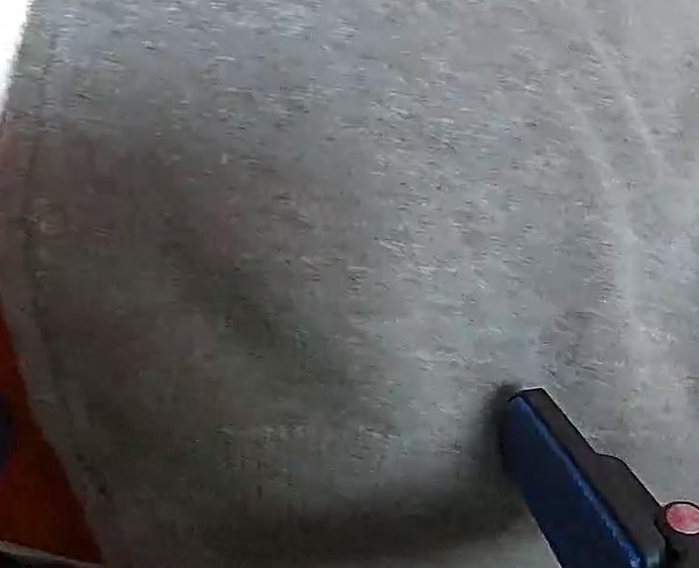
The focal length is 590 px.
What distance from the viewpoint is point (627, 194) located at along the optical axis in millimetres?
132

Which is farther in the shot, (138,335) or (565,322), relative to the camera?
(565,322)

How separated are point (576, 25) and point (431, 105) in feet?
0.21

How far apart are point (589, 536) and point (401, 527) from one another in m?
0.04

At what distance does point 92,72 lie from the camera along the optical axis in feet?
0.30

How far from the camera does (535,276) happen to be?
0.388 ft

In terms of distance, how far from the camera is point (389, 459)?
106mm

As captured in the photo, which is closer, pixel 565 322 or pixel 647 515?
pixel 647 515

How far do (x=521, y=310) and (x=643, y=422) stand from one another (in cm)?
4.4

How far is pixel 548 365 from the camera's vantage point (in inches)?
4.62

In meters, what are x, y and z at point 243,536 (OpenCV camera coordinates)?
(-0.018, 0.048, 0.102)

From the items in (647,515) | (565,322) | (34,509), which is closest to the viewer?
(647,515)

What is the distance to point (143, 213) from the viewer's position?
0.09 metres

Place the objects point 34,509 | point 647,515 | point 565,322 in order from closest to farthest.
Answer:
point 647,515 < point 34,509 < point 565,322

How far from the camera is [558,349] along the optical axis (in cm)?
11.8

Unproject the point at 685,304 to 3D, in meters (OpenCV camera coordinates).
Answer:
(0.087, 0.007, 0.134)

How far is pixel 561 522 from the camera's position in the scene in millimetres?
91

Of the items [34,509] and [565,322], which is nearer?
[34,509]

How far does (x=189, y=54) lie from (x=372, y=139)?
0.04 m

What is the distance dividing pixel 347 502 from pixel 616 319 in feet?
0.23

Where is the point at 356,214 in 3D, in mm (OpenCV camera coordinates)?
(1, -12, 106)

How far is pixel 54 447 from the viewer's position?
92 millimetres

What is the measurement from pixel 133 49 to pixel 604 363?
4.54 inches
